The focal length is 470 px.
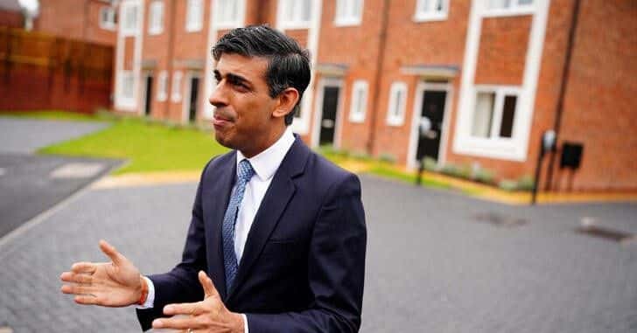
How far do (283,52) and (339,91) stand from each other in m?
16.0

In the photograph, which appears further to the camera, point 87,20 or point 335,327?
point 87,20

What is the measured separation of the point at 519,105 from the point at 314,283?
12689mm

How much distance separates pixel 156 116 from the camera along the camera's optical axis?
26.6m

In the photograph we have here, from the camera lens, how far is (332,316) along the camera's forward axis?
1.64 metres

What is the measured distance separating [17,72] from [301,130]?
58.9 feet

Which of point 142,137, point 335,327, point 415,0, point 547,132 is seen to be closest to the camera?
point 335,327

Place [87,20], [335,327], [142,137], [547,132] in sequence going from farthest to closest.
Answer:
[87,20], [142,137], [547,132], [335,327]

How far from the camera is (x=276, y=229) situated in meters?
1.75

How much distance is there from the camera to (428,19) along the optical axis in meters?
14.9

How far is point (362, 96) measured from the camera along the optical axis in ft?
55.0

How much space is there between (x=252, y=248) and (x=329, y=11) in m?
17.3

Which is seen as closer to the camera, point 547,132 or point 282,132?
point 282,132

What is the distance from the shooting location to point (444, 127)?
14.6 metres

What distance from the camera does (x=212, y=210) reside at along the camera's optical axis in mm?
1986

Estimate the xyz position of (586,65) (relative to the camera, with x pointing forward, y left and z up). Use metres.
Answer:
(13.27, -7.56, 2.86)

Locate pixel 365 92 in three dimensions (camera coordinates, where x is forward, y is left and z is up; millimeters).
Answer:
(16578, -1647, 2617)

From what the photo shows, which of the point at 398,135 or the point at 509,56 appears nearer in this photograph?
the point at 509,56

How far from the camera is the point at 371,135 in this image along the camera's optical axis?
1627cm

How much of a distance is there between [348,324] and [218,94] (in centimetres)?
97

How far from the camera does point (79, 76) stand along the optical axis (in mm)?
28719

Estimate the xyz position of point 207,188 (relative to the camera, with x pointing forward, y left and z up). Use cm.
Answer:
(211, 50, -10)

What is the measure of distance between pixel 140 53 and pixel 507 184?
23.3 m
